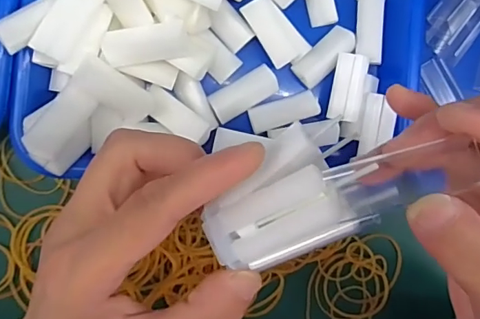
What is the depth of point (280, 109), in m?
0.32
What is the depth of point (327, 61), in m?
0.32
